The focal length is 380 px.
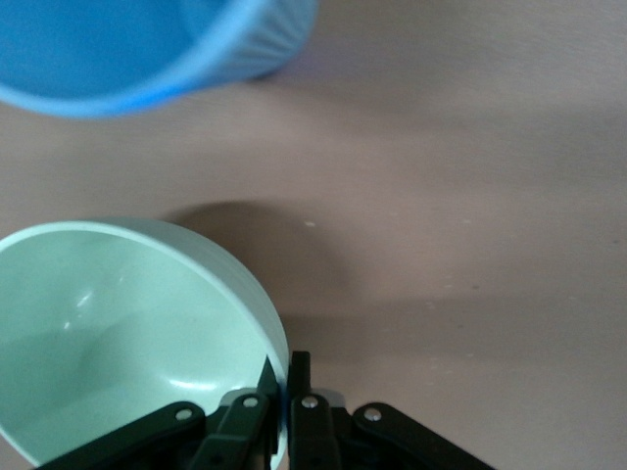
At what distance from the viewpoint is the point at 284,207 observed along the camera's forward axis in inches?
7.00

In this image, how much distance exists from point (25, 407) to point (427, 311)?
0.178 metres

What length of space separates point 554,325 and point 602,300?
0.93 inches

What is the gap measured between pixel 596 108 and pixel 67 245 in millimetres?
215

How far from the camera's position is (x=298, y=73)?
0.516ft

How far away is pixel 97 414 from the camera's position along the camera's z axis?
0.172 metres

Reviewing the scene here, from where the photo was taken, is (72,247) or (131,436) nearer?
(131,436)

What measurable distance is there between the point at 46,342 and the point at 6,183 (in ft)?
0.298

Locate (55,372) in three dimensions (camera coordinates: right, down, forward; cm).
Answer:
(-11.3, 5.9, 16.3)

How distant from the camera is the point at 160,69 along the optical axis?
0.121m

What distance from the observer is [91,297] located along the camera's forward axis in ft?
0.555

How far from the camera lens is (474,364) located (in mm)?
193

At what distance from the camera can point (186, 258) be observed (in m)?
0.119

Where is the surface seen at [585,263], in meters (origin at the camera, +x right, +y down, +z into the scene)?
(0.122, 0.012, 0.170)

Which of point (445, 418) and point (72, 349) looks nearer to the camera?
point (72, 349)

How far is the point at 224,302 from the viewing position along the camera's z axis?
18.2 cm

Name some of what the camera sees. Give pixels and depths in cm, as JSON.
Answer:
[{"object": "green bowl", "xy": [119, 334], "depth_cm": 18.2}]

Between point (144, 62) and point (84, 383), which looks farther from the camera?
point (84, 383)
